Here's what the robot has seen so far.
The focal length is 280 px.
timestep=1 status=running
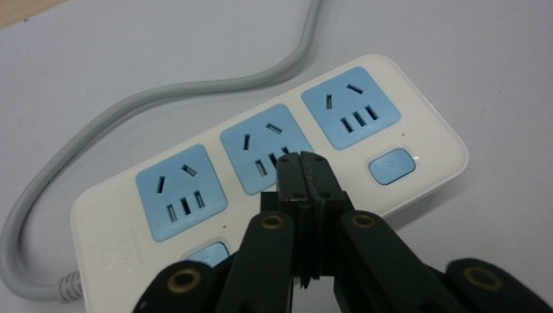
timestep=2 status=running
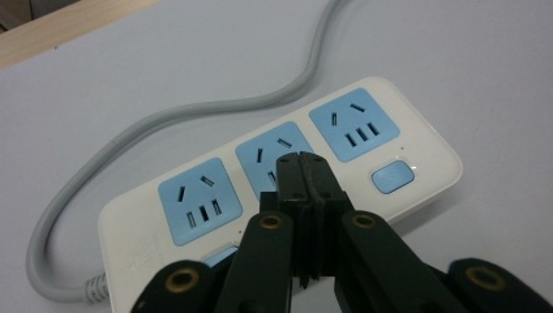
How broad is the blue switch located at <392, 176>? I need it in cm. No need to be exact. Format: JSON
{"value_cm": 1}
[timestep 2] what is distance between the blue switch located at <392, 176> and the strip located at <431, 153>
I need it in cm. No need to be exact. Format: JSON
{"value_cm": 2}
